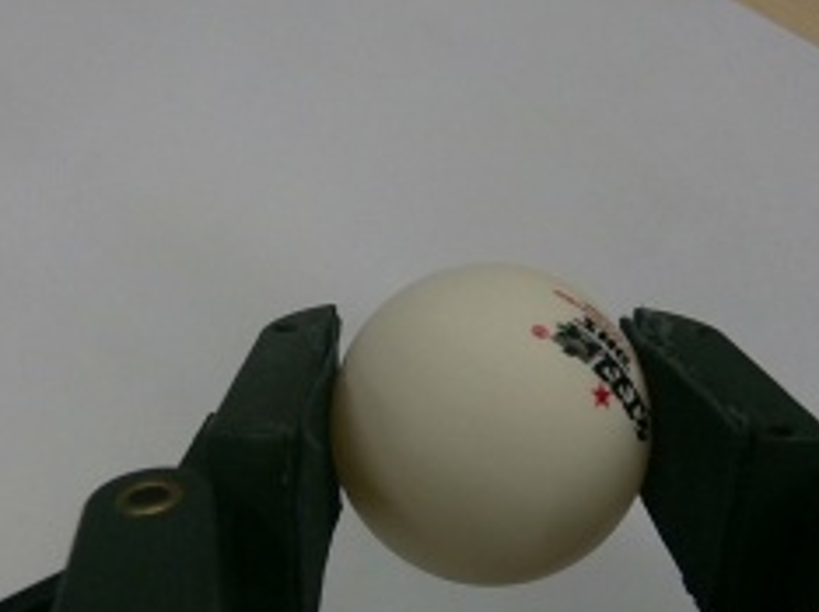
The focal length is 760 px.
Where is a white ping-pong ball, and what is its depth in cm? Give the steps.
Pixel: (488, 396)
Endpoints: (491, 267), (491, 582)
Size in the image = 582 - 267 = 315 px
Actual size ≈ 3.6 cm
Distance = focal length × actual size / size in the image = 760 × 3.6 / 315 = 8.7 cm
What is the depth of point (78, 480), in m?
0.18
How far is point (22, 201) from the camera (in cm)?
22.5
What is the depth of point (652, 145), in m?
0.29
